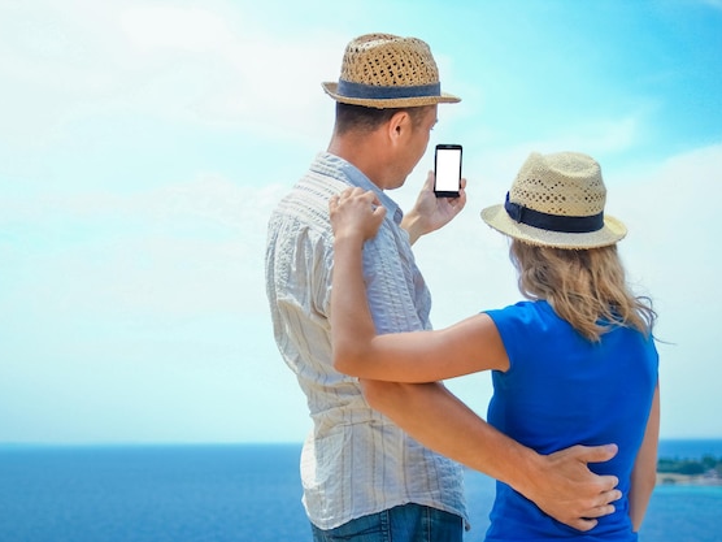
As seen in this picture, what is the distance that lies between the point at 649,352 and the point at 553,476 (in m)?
0.32

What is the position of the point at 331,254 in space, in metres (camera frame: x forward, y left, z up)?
(2.11, 0.06, 0.03)

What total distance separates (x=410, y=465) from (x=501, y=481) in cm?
19

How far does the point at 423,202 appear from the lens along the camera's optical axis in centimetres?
287

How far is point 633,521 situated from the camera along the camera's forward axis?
2228 mm

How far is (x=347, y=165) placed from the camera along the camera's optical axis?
2285mm

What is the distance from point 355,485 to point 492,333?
0.46 metres

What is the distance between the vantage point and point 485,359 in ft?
6.23

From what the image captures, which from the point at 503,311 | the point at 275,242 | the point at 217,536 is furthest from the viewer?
the point at 217,536

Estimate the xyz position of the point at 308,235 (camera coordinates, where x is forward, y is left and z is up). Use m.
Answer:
(2.18, 0.11, 0.07)

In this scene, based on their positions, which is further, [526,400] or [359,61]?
[359,61]

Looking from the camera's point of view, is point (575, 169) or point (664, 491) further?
point (664, 491)

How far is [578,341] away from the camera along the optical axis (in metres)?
1.93

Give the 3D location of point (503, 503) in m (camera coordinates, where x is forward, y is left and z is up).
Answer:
(2.04, -0.27, -0.45)

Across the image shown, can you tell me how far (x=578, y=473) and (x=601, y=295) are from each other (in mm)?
330

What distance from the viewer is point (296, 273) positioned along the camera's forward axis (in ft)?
7.19

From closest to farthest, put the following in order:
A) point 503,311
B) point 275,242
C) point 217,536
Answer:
point 503,311, point 275,242, point 217,536

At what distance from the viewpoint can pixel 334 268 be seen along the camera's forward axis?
201 cm

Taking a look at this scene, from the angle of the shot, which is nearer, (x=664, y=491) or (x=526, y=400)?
(x=526, y=400)

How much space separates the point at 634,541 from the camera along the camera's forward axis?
2.09m

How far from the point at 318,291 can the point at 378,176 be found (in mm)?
338

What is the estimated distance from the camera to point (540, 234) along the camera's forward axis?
2.06 metres

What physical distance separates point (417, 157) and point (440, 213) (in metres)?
0.54
